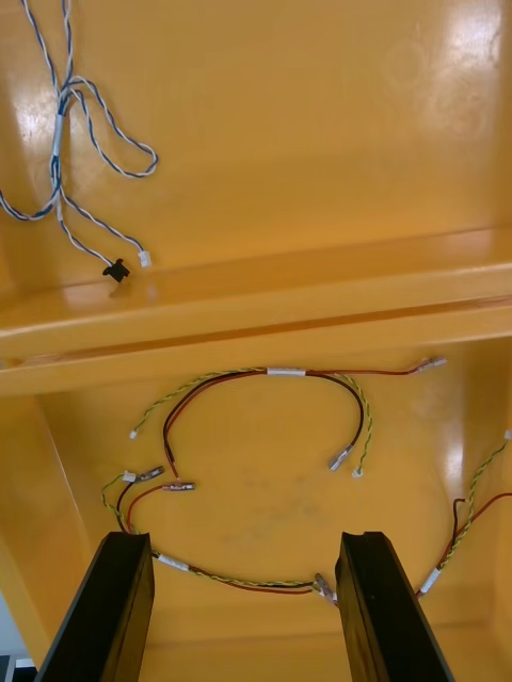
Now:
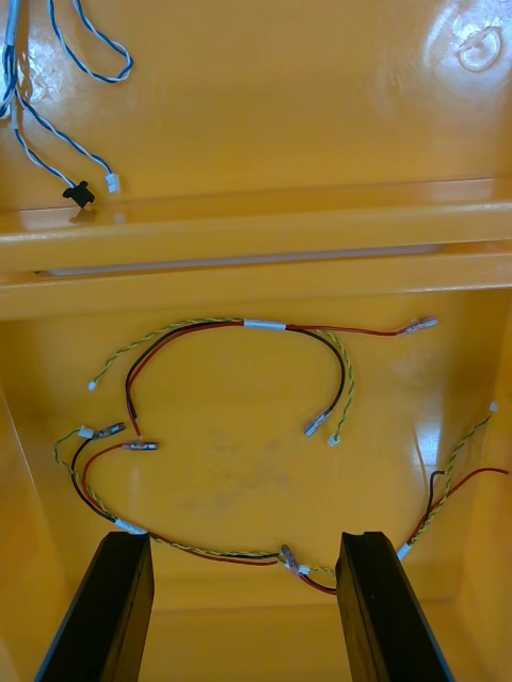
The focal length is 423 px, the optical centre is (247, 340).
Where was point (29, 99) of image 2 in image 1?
[71, 195]
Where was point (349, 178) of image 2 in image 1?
[354, 239]
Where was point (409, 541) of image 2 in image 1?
[438, 566]
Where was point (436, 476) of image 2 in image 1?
[459, 503]
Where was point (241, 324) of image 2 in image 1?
[265, 372]
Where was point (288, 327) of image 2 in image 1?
[308, 373]
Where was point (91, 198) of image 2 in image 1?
[126, 273]
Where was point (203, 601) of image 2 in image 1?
[243, 631]
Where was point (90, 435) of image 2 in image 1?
[132, 479]
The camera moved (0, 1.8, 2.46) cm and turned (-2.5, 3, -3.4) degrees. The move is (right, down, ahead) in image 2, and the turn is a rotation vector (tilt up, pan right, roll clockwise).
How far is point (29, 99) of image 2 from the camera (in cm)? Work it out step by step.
In image 1: (71, 195)
Lens distortion: small
Without the rotation = (71, 195) rotated by (2.5, -3, 3.4) degrees = (51, 159)
Disparity in y = 159 - 99 = 60 px
Pixels from centre = 159 - 340 = -181 px
Depth = (focal length * move down - pixels from centre * move ahead) / disparity = (423 * 1.8 - (-181) * 2.46) / 60 = (761.4 - (-445.26)) / 60 = 1206.66 / 60 = 20.1 cm
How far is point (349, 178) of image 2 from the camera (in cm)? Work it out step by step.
In image 1: (354, 239)
Lens distortion: small
Without the rotation = (354, 239) rotated by (2.5, -3, 3.4) degrees = (338, 227)
Disparity in y = 227 - 178 = 49 px
Pixels from centre = 227 - 340 = -113 px
Depth = (focal length * move down - pixels from centre * move ahead) / disparity = (423 * 1.8 - (-113) * 2.46) / 49 = (761.4 - (-277.98)) / 49 = 1039.38 / 49 = 21.2 cm
